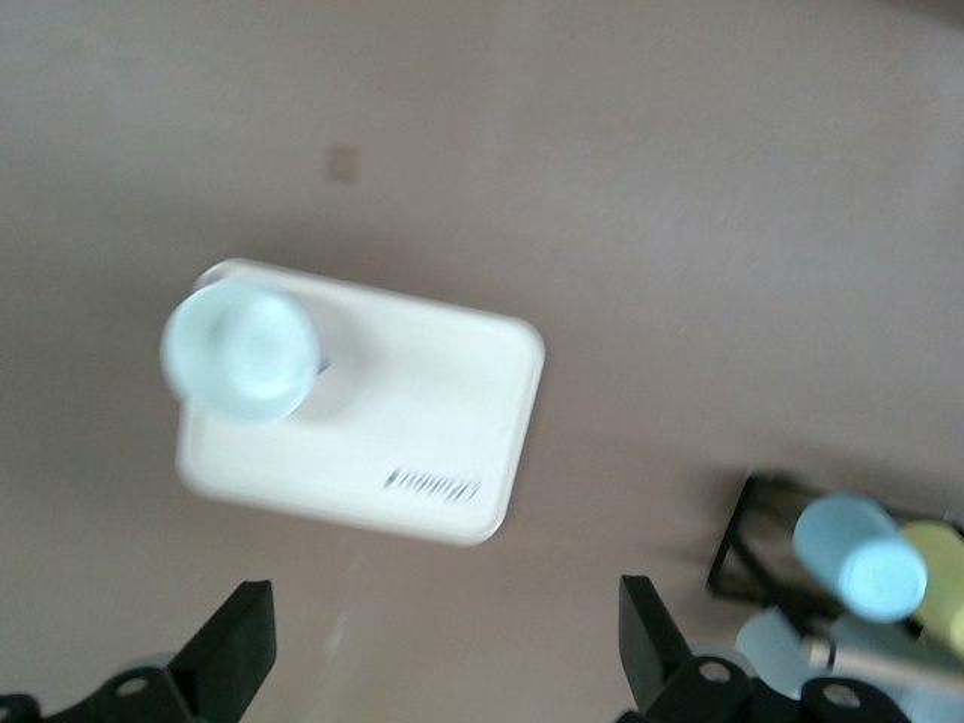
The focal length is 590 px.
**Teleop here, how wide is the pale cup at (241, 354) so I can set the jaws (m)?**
0.120 m

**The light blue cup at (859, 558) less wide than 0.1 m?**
yes

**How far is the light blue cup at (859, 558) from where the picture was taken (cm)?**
40.5 cm

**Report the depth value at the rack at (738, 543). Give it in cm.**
55.1 cm

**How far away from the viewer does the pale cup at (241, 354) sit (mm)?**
507 mm

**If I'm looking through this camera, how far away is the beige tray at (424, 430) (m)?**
0.544 m

